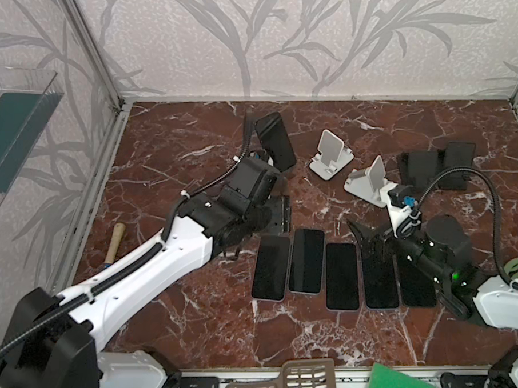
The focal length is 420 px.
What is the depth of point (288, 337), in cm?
83.2
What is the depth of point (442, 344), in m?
0.822
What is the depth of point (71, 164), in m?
1.068
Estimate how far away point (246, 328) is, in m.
0.839
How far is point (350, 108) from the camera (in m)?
1.237
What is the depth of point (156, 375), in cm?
62.7
